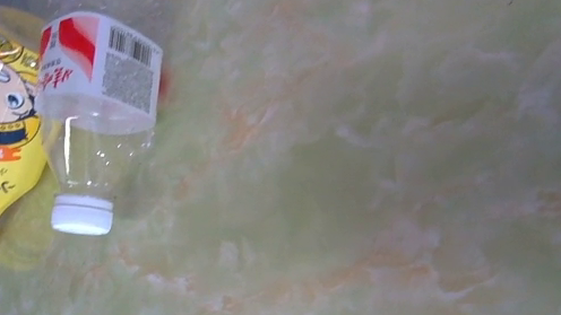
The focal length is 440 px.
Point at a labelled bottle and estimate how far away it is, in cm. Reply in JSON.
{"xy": [109, 29], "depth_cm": 24.6}
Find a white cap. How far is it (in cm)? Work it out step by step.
Location: (78, 213)
Endpoints: (80, 234), (84, 196)
Size in the image = sqrt((84 - 80)**2 + (234 - 196)**2) = 38 px
Real size ~ 2.3 cm
Distance = focal length * real size / size in the image = 440 * 2.3 / 38 = 26.6 cm
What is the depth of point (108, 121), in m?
0.248
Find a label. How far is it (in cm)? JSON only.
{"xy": [93, 55], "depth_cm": 24.0}
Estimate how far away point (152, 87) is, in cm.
27.0
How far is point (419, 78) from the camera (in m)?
0.193
